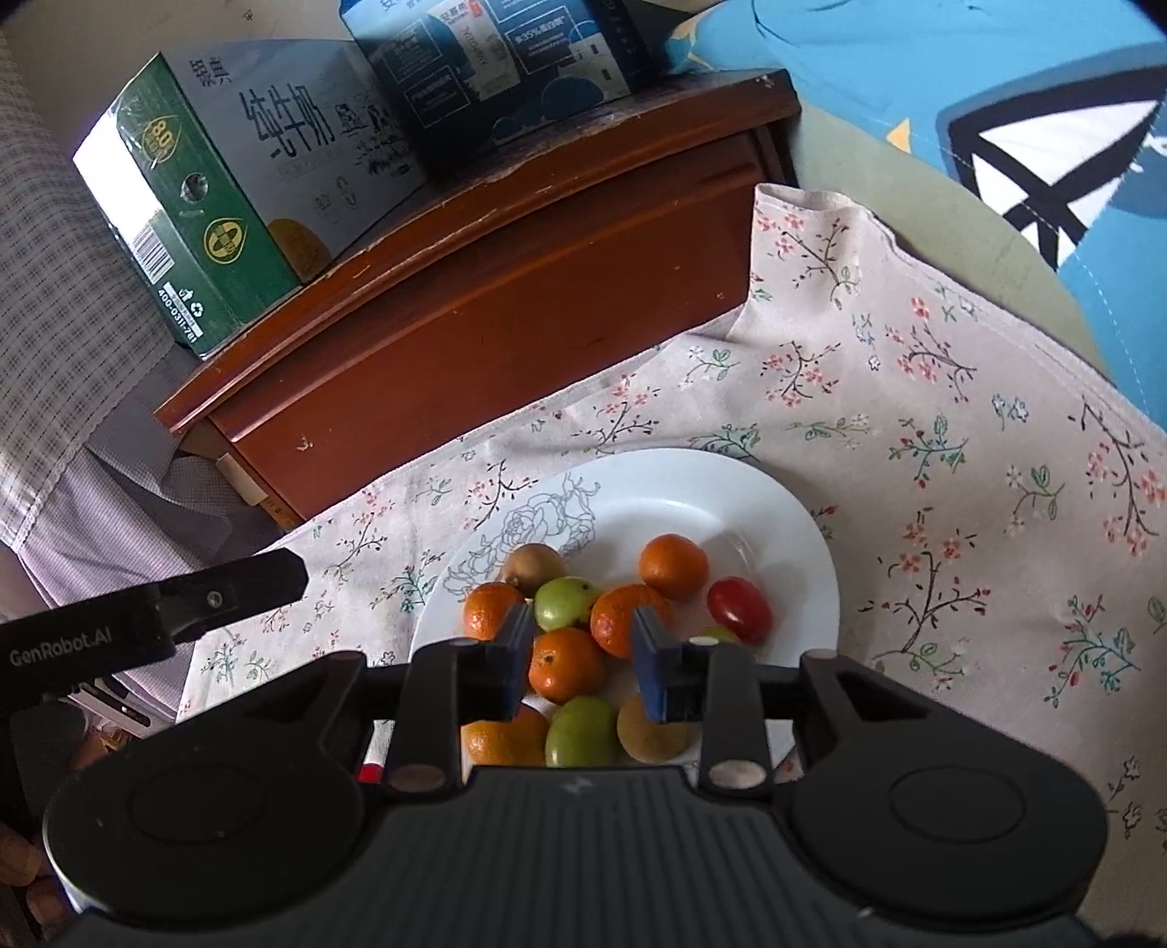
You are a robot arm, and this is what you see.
depth at the white plate - 29.1 centimeters
true width of the cherry tomato located at (735, 604) - 2.0 centimeters
